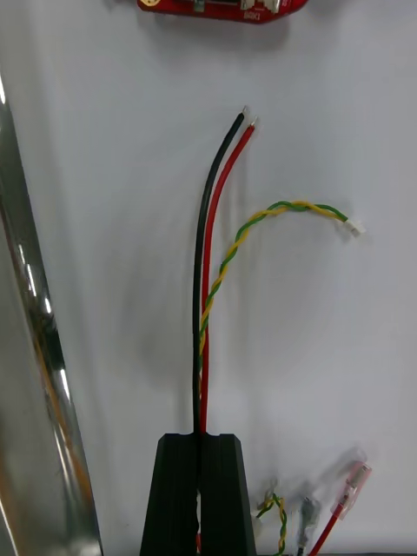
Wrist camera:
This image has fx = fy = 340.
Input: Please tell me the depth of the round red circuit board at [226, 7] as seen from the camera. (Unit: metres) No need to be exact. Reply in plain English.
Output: Looking through the camera, the round red circuit board at [226, 7] is about 0.08 metres away.
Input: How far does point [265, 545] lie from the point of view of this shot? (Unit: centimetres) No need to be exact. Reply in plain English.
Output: Seen from the camera, point [265, 545] lies at a depth of 14 centimetres.
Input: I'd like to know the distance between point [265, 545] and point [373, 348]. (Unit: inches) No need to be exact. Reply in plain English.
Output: distance from point [265, 545] to point [373, 348] is roughly 4 inches
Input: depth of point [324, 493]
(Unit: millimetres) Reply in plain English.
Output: Measured from the camera, point [324, 493] is 134 millimetres away.
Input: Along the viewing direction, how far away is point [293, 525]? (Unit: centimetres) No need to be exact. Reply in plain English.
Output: From where the picture was taken, point [293, 525] is about 14 centimetres away.
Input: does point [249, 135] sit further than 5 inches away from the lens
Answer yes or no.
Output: No
